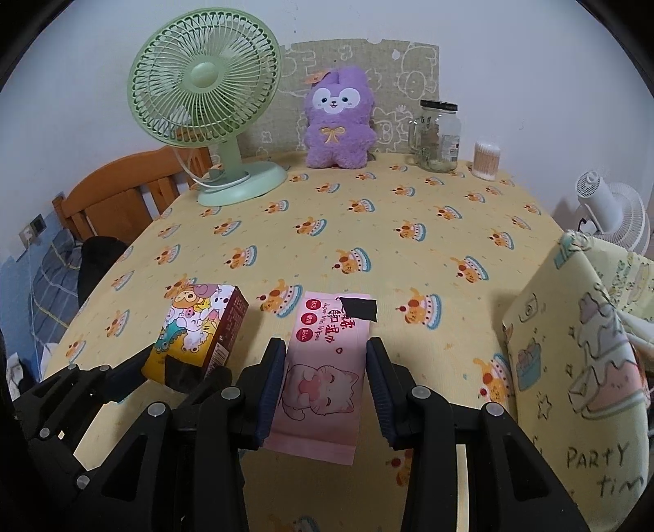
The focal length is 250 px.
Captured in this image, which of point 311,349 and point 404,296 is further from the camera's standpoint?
point 404,296

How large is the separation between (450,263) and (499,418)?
0.192m

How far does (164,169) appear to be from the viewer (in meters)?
0.540

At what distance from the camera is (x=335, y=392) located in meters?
0.104

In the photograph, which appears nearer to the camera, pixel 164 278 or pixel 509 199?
pixel 164 278

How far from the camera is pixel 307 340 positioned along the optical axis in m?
0.123

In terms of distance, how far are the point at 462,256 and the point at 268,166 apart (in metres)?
0.373

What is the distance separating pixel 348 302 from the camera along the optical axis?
143mm

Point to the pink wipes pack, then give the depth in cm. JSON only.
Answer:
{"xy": [327, 368], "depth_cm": 11.2}

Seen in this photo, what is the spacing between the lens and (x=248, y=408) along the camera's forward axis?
73 mm

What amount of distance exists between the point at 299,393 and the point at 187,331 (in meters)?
0.078

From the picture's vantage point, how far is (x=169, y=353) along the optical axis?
0.124 meters

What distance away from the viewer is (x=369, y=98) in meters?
0.377

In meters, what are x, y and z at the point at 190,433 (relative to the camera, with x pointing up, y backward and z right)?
(-0.049, -0.062, -0.044)

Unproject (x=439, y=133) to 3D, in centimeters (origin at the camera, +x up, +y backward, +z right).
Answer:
(26.8, -36.4, 20.6)

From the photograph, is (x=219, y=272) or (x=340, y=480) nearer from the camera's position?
(x=340, y=480)

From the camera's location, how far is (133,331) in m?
0.195

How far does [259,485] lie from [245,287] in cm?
17.0

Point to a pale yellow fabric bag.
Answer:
(572, 368)
